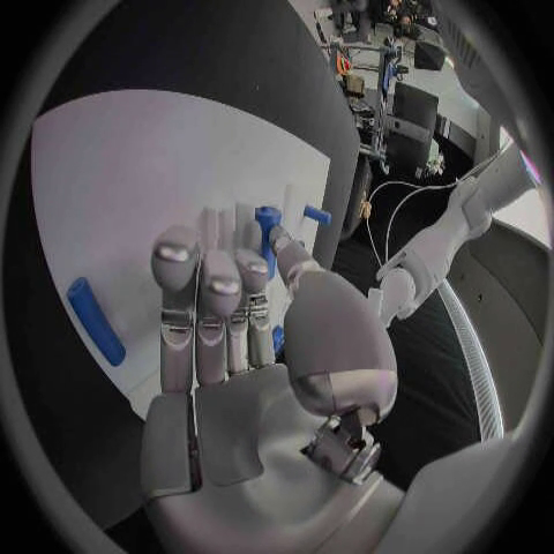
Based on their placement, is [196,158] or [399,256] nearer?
[196,158]

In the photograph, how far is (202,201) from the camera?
109 mm

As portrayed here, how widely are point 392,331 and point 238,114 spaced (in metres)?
1.553

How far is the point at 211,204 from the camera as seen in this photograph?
117 mm

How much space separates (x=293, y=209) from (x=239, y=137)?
0.126 m

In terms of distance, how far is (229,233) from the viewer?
0.469 feet

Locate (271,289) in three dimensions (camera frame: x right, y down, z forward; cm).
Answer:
(-0.4, 1.7, 25.1)

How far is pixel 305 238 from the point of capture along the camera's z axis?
0.979 feet

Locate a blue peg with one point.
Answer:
(267, 221)

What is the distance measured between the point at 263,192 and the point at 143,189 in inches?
4.67

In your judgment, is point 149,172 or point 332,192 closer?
point 149,172

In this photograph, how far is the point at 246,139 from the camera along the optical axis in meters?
0.119

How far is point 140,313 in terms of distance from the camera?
9.1 cm

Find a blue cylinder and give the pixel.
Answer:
(95, 321)

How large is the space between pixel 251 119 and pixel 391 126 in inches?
48.09

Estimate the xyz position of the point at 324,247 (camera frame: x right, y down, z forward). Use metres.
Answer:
(0.161, -0.072, 0.477)

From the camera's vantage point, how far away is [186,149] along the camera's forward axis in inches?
3.30

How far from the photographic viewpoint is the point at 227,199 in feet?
0.420

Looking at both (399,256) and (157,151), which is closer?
(157,151)
